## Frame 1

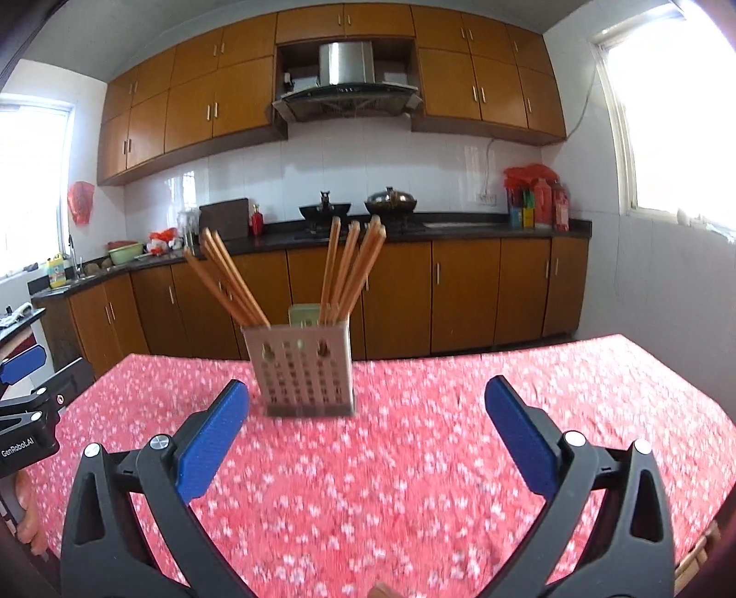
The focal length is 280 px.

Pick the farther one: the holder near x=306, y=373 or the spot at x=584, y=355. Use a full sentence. From the camera's viewpoint, the farther of the holder near x=306, y=373 and the spot at x=584, y=355 is the spot at x=584, y=355.
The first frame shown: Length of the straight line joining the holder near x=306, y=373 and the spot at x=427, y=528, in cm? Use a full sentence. A string stretched from the holder near x=306, y=373 to the spot at x=427, y=528 would measure 23.7 cm.
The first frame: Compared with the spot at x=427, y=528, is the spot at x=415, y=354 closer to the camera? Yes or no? No
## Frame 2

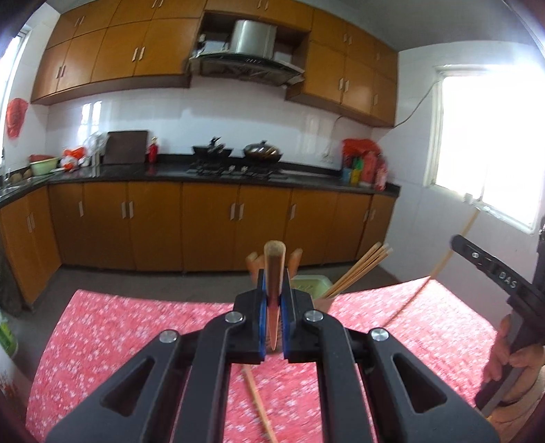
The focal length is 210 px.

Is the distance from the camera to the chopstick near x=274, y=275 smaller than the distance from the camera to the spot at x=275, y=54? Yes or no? Yes
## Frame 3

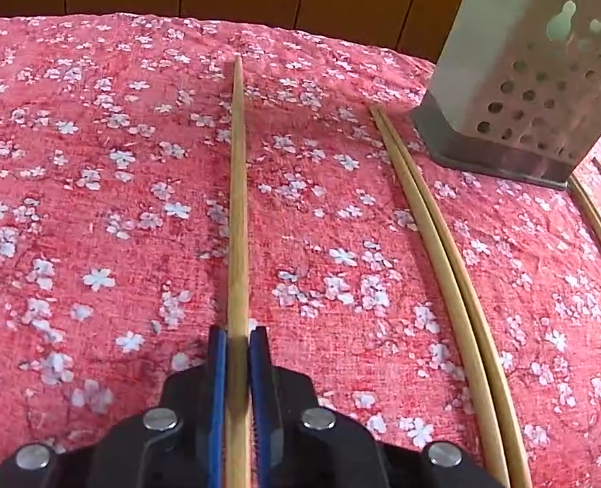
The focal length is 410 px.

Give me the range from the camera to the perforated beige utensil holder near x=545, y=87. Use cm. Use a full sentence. The distance between the lens and the perforated beige utensil holder near x=545, y=87 is 19.1 cm.
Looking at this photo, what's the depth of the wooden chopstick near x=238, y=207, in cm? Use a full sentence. Relative to the camera, the wooden chopstick near x=238, y=207 sits at a depth of 16.6 cm.
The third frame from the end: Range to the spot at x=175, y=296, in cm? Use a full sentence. The image puts the spot at x=175, y=296 at a depth of 145.5 cm.
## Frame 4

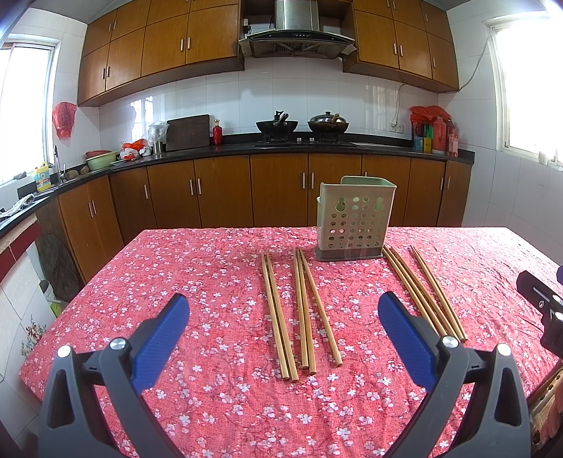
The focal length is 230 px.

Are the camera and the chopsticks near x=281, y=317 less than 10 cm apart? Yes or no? No
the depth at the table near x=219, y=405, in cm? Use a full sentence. Judging by eye, the table near x=219, y=405 is 16.4 cm from the camera.
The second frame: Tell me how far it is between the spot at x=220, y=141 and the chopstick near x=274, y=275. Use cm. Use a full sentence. A straight line from the spot at x=220, y=141 to the chopstick near x=274, y=275 would be 188.4 cm long.
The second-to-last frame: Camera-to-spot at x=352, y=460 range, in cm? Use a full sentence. From the lens, the spot at x=352, y=460 is about 6.7 cm away.
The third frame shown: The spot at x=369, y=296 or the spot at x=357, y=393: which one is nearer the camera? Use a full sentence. Of the spot at x=357, y=393 and the spot at x=369, y=296, the one nearer the lens is the spot at x=357, y=393.
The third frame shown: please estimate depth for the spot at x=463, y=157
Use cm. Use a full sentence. The spot at x=463, y=157 lies at roughly 23.1 cm from the camera.
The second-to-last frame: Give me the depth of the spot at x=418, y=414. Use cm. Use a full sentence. Judging by eye, the spot at x=418, y=414 is 13.2 cm from the camera.
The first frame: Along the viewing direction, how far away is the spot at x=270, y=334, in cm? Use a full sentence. The camera's distance to the spot at x=270, y=334 comes out to 32.4 cm.
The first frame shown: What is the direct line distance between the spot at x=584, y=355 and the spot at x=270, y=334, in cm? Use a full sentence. The spot at x=584, y=355 and the spot at x=270, y=334 sit about 58.7 cm from each other.
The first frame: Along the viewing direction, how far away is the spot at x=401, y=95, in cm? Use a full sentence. The spot at x=401, y=95 is at a depth of 136.0 cm.
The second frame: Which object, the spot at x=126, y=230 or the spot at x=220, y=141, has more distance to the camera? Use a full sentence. Given the spot at x=126, y=230 and the spot at x=220, y=141, the farther one from the lens is the spot at x=220, y=141.
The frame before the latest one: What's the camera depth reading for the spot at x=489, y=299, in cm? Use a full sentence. Judging by eye, the spot at x=489, y=299 is 17.5 cm from the camera.
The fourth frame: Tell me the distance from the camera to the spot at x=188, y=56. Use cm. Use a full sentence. Along the camera's viewing axis, the spot at x=188, y=56 is 125.1 cm out.
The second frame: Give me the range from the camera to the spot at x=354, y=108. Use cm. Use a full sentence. Measured from the camera, the spot at x=354, y=108 is 165.2 cm away.
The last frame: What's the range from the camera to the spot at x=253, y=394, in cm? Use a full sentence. Seen from the camera, the spot at x=253, y=394 lies at a depth of 17.9 cm.
